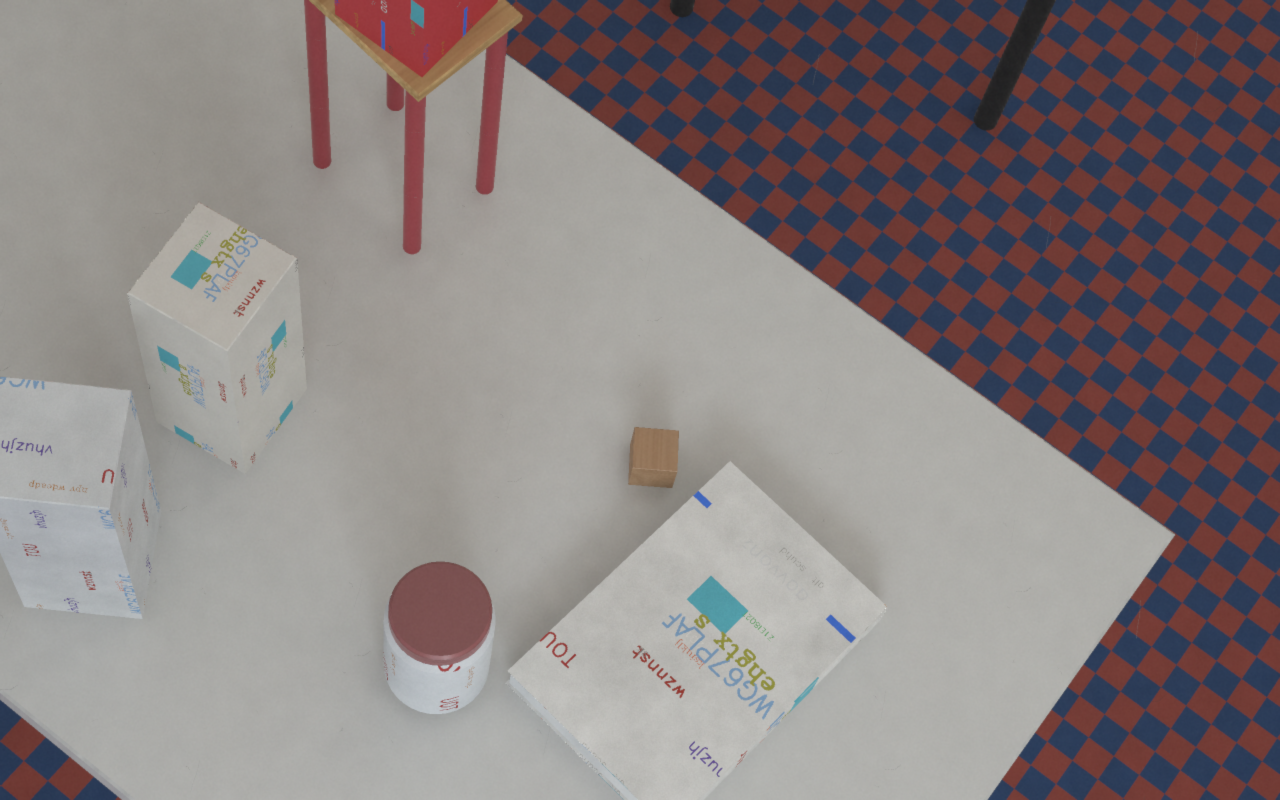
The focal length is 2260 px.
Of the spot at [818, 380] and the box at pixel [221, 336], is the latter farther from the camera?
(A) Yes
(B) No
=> B
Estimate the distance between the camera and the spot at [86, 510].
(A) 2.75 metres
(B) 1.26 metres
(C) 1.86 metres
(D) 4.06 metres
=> B
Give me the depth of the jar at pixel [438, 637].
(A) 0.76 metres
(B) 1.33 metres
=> B
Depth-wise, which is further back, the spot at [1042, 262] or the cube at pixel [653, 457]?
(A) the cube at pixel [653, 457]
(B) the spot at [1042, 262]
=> B
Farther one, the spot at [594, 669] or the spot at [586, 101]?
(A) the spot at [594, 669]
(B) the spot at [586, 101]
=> B
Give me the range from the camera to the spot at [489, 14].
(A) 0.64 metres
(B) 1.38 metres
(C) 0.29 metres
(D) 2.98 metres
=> B
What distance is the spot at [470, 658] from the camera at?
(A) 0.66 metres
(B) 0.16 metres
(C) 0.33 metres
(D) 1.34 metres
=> D
